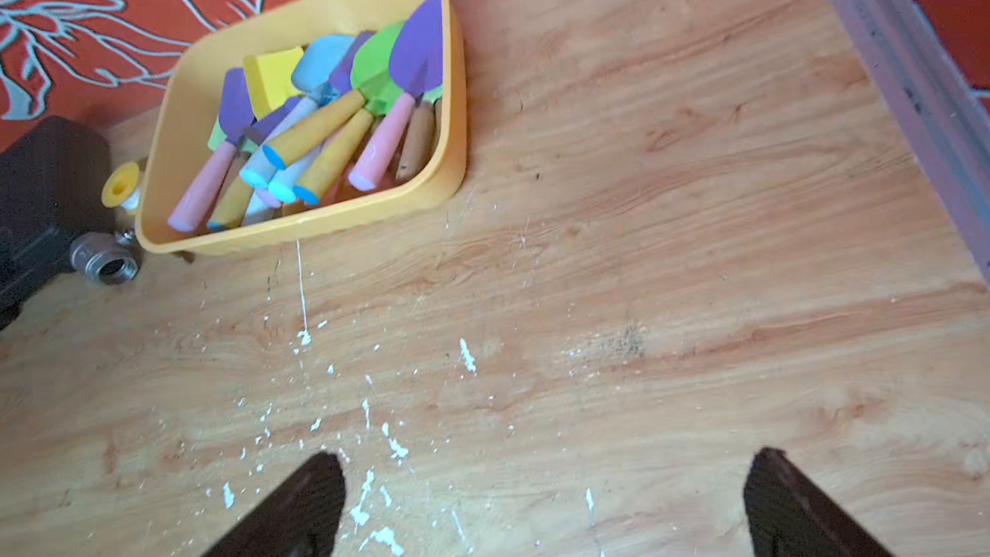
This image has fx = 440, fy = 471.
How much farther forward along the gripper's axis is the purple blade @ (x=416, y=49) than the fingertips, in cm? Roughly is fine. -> 42
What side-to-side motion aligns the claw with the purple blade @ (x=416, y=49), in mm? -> left by 138
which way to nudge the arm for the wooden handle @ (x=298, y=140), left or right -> left
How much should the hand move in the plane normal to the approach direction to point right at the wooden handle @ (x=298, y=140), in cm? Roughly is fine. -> left by 23; down by 3
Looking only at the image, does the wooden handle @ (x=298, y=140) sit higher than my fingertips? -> yes
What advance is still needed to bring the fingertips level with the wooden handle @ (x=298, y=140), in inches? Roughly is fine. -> 13
